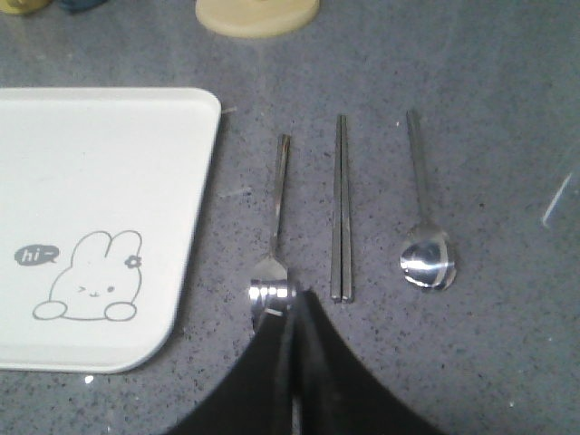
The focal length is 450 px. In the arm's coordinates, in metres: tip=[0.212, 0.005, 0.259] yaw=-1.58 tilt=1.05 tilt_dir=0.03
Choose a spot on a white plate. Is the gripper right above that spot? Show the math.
White plate: at (103, 167)
Going straight down, the gripper lands: below the image
Offset right in the image ≈ -0.168 m
Offset up in the image ≈ 0.214 m
Image right, in the arm's axes = (cos(yaw), sin(yaw)) = (cos(-1.58), sin(-1.58)) = (-0.009, -1.000)
Image up, in the arm's axes = (-sin(yaw), cos(yaw)) = (1.000, -0.009)
Move = offset right × image right + offset up × image up = -0.168 × (-0.009, -1.000) + 0.214 × (1.000, -0.009) = (0.216, 0.166) m
Target = tip + move = (0.212, 0.005) + (0.216, 0.166) = (0.428, 0.171) m
Distance to move = √(0.216² + 0.166²) = 0.272 m
Lined up (within 0.02 m)? 0.272 ≥ 0.02, so no
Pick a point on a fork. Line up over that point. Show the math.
Fork: at (268, 281)
Going straight down, the gripper lands: below the image
Offset right in the image ≈ -0.028 m
Offset up in the image ≈ 0.102 m
Image right, in the arm's axes = (cos(yaw), sin(yaw)) = (cos(-1.58), sin(-1.58)) = (-0.009, -1.000)
Image up, in the arm's axes = (-sin(yaw), cos(yaw)) = (1.000, -0.009)
Move = offset right × image right + offset up × image up = -0.028 × (-0.009, -1.000) + 0.102 × (1.000, -0.009) = (0.102, 0.027) m
Target = tip + move = (0.212, 0.005) + (0.102, 0.027) = (0.314, 0.032) m
Distance to move = √(0.102² + 0.027²) = 0.106 m
Lined up already (within 0.02 m)? 0.106 ≥ 0.02, so no
